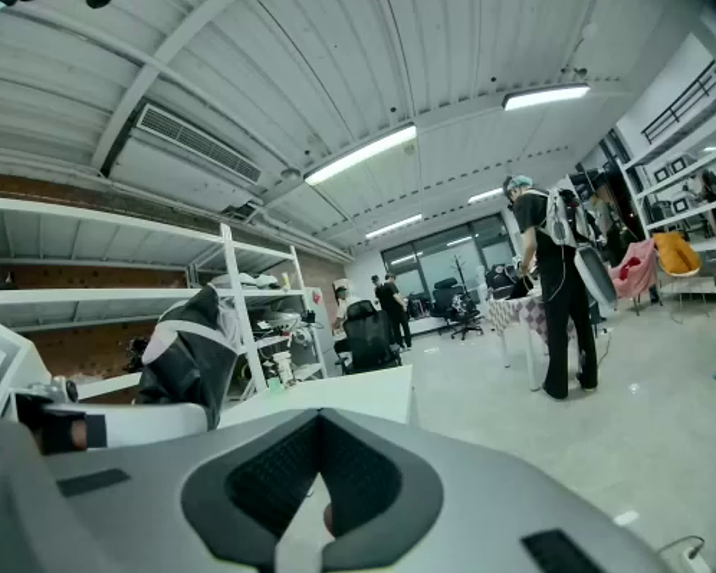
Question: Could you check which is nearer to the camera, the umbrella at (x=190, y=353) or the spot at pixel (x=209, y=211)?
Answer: the umbrella at (x=190, y=353)

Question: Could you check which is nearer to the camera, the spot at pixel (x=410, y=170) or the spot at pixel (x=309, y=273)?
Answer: the spot at pixel (x=410, y=170)

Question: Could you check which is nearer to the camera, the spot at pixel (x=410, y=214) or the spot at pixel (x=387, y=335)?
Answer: the spot at pixel (x=387, y=335)

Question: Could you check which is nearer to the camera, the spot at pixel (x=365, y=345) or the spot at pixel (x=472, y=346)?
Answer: the spot at pixel (x=365, y=345)

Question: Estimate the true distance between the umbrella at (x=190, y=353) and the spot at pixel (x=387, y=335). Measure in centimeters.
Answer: roughly 231 cm

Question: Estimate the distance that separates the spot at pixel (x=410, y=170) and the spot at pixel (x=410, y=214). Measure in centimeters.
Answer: roughly 134 cm

